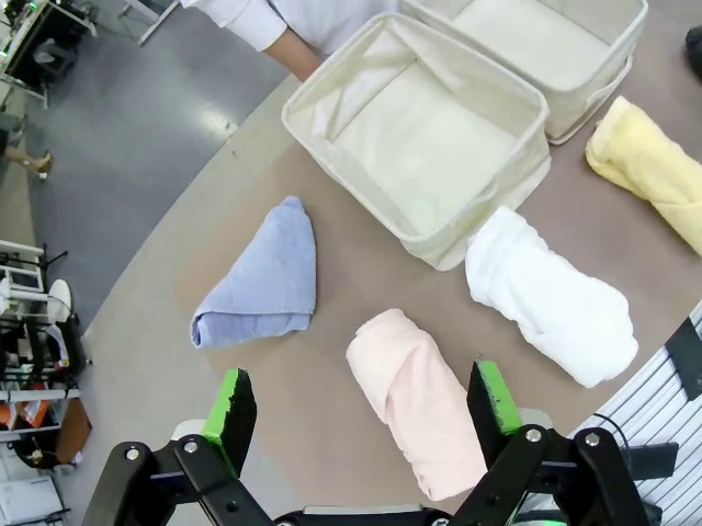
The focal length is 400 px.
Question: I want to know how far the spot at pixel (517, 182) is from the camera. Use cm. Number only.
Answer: 44.5

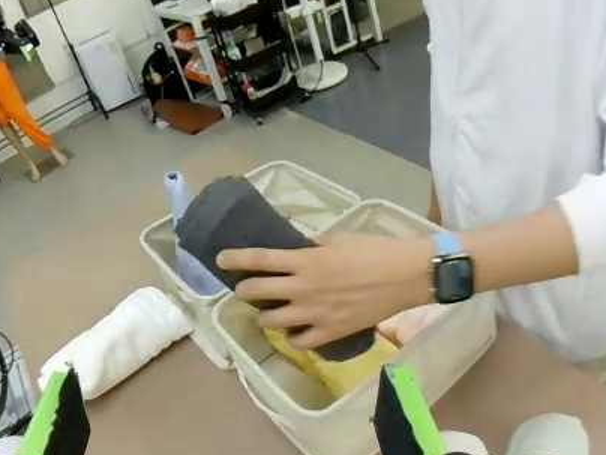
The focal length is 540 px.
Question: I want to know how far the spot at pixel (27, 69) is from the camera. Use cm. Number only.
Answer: 389.8

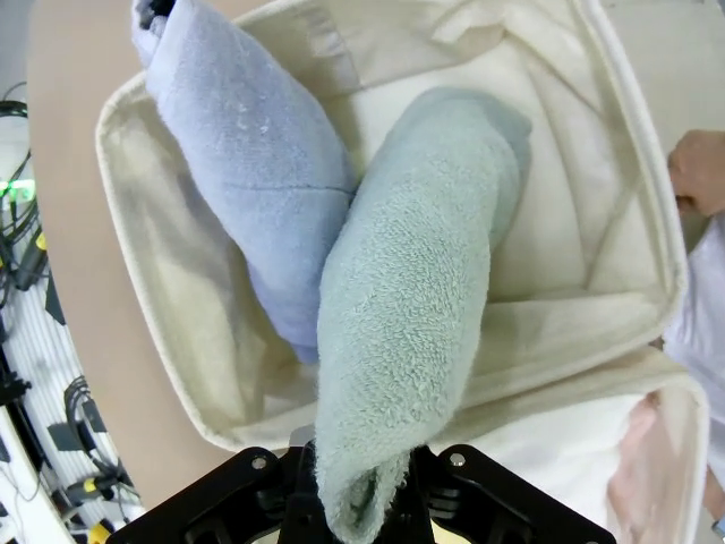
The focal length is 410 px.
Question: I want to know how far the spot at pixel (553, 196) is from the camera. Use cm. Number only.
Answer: 27.1

